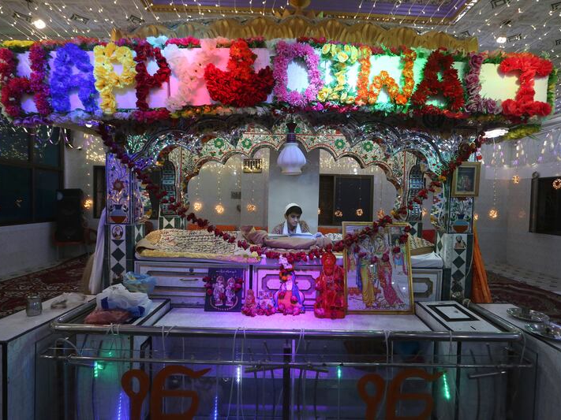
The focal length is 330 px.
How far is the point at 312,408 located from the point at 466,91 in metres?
3.29

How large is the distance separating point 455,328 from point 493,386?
1.67ft

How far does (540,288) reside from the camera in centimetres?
703

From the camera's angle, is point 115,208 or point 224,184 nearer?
point 115,208

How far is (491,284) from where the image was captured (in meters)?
7.43

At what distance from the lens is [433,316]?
3174mm

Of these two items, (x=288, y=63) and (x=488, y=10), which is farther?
(x=488, y=10)

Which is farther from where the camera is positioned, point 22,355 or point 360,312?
point 360,312

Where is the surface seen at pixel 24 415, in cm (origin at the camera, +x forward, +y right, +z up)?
(264, -201, -161)

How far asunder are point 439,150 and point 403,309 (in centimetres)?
183

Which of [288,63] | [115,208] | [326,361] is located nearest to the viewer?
[326,361]

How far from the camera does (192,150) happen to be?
4.00 m

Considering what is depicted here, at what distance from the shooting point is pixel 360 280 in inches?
143

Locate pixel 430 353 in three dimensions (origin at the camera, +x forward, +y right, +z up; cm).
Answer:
(319, 149, -142)

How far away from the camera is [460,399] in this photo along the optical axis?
108 inches

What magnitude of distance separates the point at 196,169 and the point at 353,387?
556 centimetres

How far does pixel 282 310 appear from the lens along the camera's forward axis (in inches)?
138

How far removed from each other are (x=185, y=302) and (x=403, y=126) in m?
3.14

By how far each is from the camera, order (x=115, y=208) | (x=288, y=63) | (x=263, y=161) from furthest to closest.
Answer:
1. (x=263, y=161)
2. (x=115, y=208)
3. (x=288, y=63)

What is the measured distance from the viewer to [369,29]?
125 inches

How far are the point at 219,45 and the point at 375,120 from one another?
1.77 m

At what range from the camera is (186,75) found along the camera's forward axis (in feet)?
10.2

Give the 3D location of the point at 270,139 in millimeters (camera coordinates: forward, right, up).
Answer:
(7032, -212, 1506)
